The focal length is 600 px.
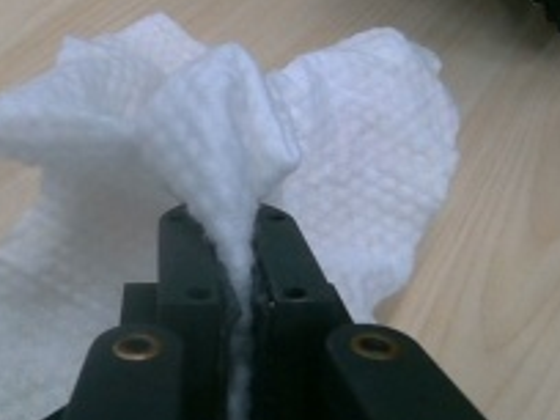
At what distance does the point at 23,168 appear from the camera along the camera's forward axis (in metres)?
0.145

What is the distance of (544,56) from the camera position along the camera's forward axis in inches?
9.53

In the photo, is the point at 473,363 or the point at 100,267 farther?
the point at 473,363

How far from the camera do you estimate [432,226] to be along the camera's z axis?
0.586ft

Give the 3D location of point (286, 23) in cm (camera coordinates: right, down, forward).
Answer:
(0.1, -6.4, 20.7)

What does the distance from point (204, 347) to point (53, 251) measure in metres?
0.046

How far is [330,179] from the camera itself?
118 millimetres

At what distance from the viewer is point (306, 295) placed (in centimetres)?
7.5

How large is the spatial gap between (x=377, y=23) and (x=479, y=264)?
0.312 feet

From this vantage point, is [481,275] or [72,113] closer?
[72,113]

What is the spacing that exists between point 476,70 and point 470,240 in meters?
0.074

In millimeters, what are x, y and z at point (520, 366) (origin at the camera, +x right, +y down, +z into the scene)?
(59, 40, 164)

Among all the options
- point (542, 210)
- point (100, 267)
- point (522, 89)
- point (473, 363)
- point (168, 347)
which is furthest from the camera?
point (522, 89)

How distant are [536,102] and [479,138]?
0.034m

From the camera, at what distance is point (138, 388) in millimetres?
59

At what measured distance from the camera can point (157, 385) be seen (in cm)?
6.0

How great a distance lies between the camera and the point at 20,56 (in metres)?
0.163
